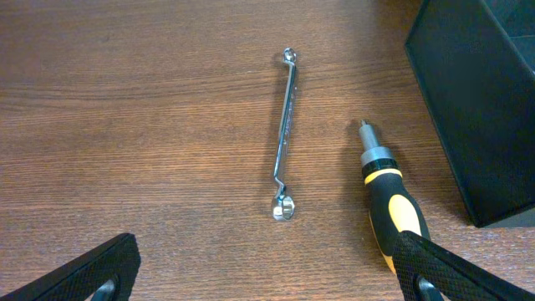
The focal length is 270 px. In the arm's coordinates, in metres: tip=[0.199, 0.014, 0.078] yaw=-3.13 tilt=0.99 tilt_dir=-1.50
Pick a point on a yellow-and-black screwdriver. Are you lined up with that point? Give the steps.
Yellow-and-black screwdriver: pixel (390, 219)
Going straight down, the gripper lands at: (278, 276)
Error right in the picture ≈ 0.068 m
Error up in the picture ≈ 0.027 m
Picture right, in the arm's axes = (cos(yaw), sin(yaw)) = (cos(-3.13), sin(-3.13)) = (-1.000, -0.012)
Picture up, in the arm's axes = (-sin(yaw), cos(yaw)) = (0.012, -1.000)
Move = error right × picture right + error up × picture up = 0.068 × (-1.000, -0.012) + 0.027 × (0.012, -1.000) = (-0.068, -0.028) m
Target = tip + move = (0.199, 0.014) + (-0.068, -0.028) = (0.131, -0.014) m
Length of the move = √((-0.068)² + (-0.028)²) = 0.074 m
Lined up (within 0.02 m)? 0.074 ≥ 0.02, so no
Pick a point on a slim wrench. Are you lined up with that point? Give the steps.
Slim wrench: pixel (284, 133)
Going straight down, the gripper lands at: (278, 276)
Error right in the picture ≈ 0.006 m
Error up in the picture ≈ 0.106 m
Picture right, in the arm's axes = (cos(yaw), sin(yaw)) = (cos(-3.13), sin(-3.13)) = (-1.000, -0.012)
Picture up, in the arm's axes = (-sin(yaw), cos(yaw)) = (0.012, -1.000)
Move = error right × picture right + error up × picture up = 0.006 × (-1.000, -0.012) + 0.106 × (0.012, -1.000) = (-0.005, -0.106) m
Target = tip + move = (0.199, 0.014) + (-0.005, -0.106) = (0.194, -0.092) m
Length of the move = √((-0.005)² + (-0.106)²) = 0.106 m
Lined up (within 0.02 m)? 0.106 ≥ 0.02, so no
